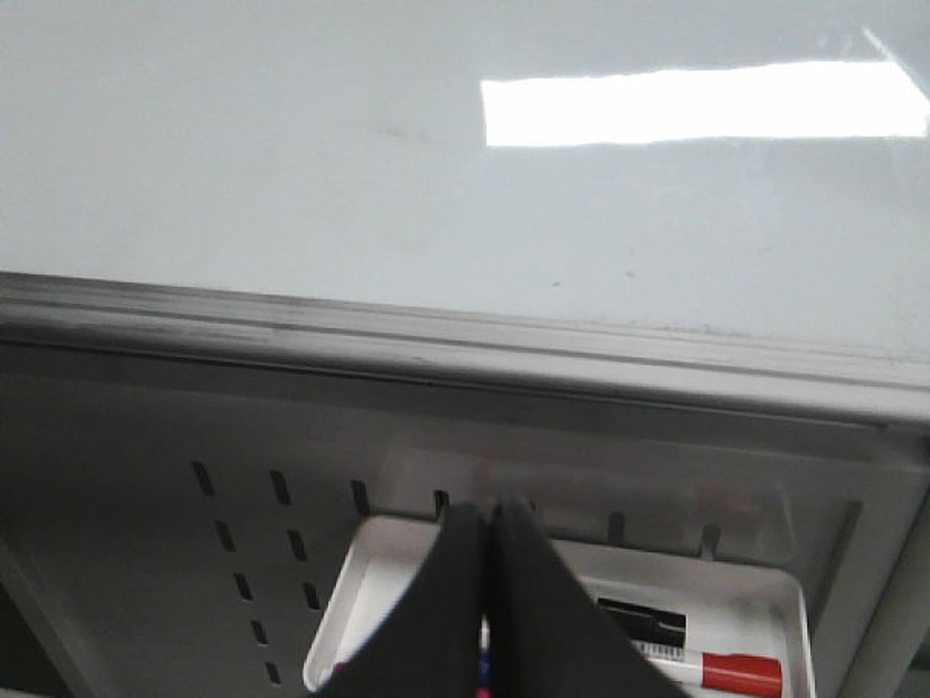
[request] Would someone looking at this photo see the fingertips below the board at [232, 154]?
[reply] yes
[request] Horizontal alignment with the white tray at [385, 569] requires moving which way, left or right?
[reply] left
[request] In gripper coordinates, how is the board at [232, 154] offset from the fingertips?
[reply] 8.8 cm to the left; 4.4 cm up; 16.6 cm forward
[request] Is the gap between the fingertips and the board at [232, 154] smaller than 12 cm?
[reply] no
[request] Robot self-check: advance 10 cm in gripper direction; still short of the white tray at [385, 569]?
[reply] yes
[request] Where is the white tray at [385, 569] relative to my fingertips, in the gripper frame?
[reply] 4.9 cm to the left; 14.5 cm down; 19.2 cm forward
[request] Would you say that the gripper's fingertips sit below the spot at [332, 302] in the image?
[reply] yes
